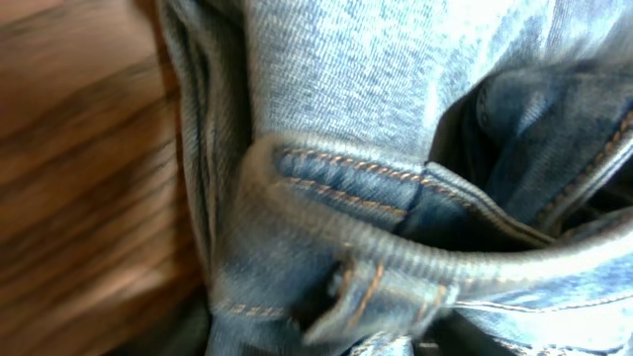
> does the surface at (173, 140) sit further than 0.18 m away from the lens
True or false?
False
